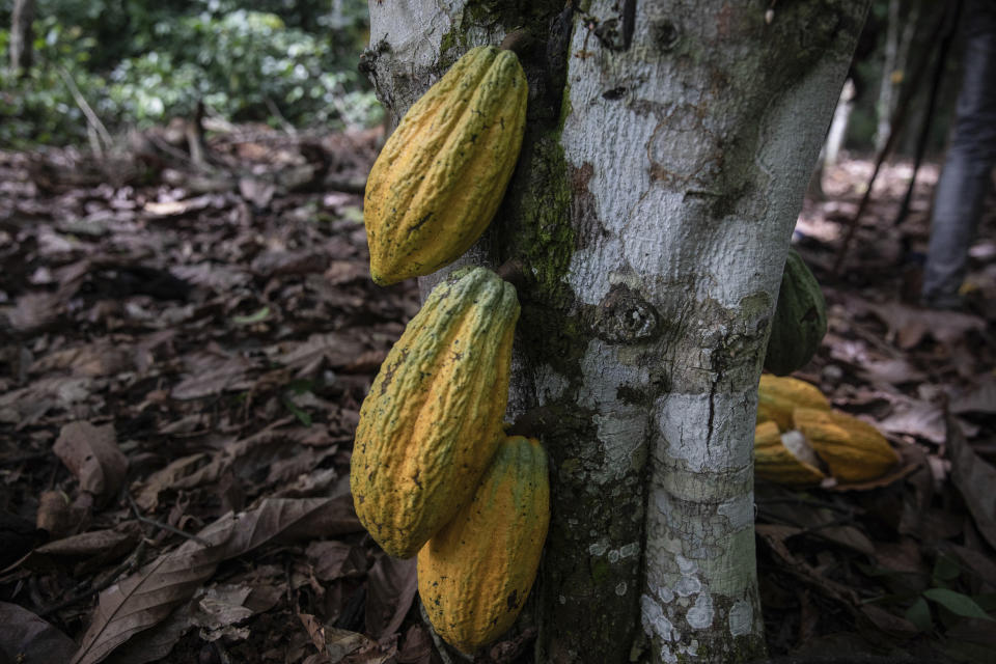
**Question:** Verify: width of the yellow cocoa pod located at (435, 413) > 120 mm? Return JSON.
**Answer:** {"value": false}

**Question:** What distance is the yellow cocoa pod located at (435, 413) from the camera at, in mm? Return JSON.
**Answer:** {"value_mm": 414}

**Question:** How long is the yellow cocoa pod located at (435, 413), in mm? Return JSON.
**Answer:** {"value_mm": 175}

